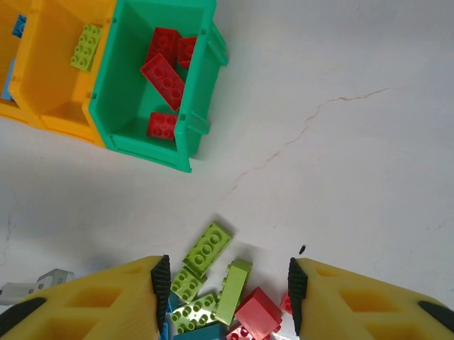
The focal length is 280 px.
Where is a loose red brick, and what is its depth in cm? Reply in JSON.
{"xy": [257, 312], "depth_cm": 29.4}
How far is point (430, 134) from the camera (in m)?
0.285
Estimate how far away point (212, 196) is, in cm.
34.8
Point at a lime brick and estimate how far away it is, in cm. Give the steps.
Position in the image: (85, 46)
Edges: (78, 68), (95, 26)
Span in the image = √((95 − 78)² + (68 − 26)²) = 45 px
True span ≈ 6.3 cm
Depth = focal length × true span / span in the image = 280 × 6.3 / 45 = 39.2 cm
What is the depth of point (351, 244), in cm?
30.0
